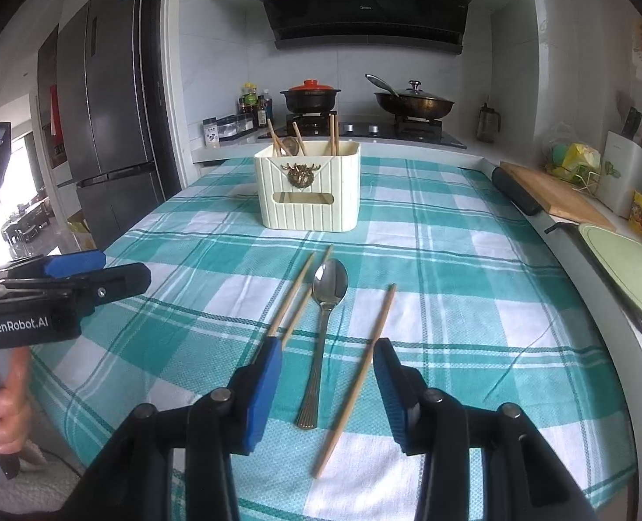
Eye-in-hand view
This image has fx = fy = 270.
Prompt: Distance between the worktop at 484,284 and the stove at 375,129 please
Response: roughly 29.3 inches

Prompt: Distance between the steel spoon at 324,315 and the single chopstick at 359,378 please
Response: roughly 3.3 inches

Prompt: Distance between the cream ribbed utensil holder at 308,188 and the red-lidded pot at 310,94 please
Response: roughly 29.9 inches

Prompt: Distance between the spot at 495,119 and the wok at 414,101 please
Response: roughly 19.1 inches

